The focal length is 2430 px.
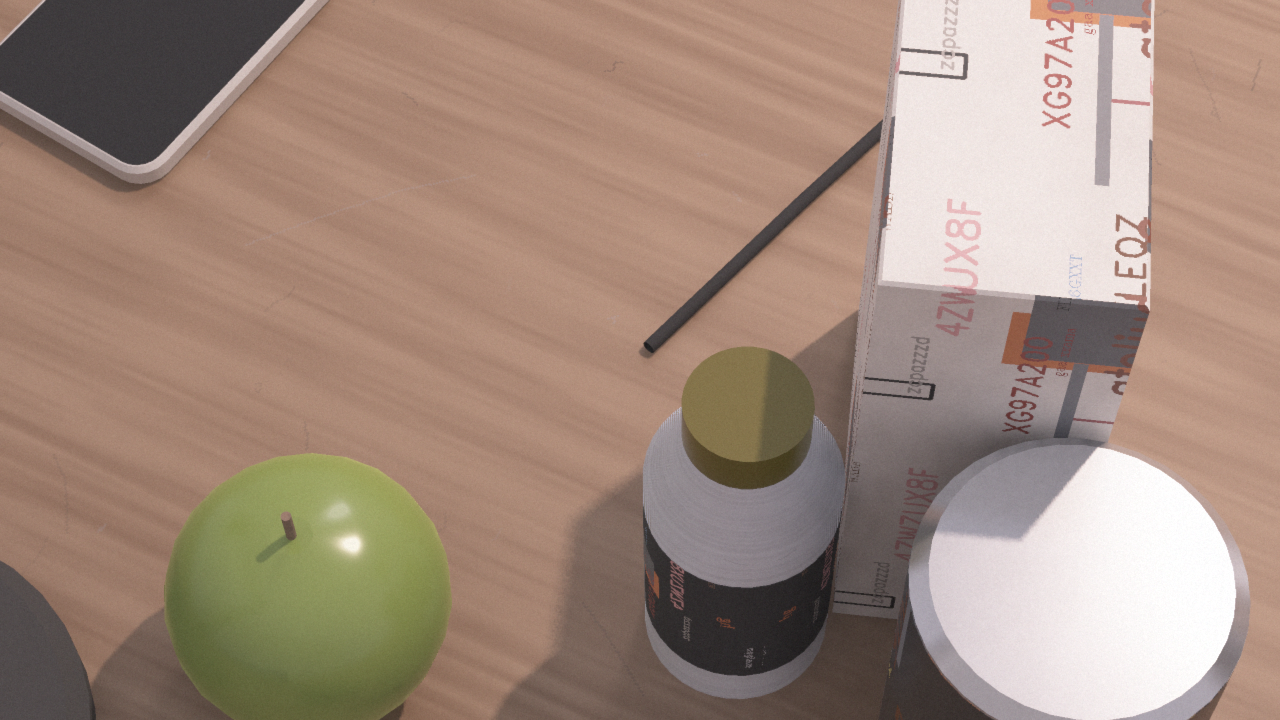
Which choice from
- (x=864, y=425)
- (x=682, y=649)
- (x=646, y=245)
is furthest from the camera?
(x=646, y=245)

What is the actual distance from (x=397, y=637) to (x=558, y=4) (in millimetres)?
243

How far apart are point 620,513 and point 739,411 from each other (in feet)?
0.39

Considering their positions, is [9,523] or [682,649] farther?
[9,523]

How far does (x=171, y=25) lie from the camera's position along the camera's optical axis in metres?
0.73

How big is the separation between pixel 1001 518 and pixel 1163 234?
198 mm

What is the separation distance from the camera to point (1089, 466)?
0.54 m

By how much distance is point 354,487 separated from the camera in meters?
0.59

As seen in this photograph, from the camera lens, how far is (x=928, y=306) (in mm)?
509

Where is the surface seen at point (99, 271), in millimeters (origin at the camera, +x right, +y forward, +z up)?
(-156, 700, 25)

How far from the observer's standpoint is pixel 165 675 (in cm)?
63.5

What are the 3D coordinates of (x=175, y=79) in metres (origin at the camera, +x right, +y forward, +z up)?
(-0.139, 0.725, 0.084)

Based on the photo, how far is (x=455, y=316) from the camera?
0.69 meters

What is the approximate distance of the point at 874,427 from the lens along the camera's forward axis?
55.5cm

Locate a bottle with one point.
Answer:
(741, 526)

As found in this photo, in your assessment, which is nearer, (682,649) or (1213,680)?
(1213,680)

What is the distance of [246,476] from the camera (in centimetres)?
59.9

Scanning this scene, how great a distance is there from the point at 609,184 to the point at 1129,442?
16.8 centimetres
